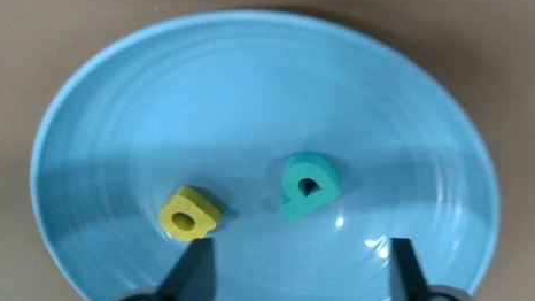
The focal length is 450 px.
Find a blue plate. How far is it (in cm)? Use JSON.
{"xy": [202, 101], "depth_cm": 18.4}
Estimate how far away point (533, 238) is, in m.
0.221
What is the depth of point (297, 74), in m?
0.178
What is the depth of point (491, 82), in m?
0.186
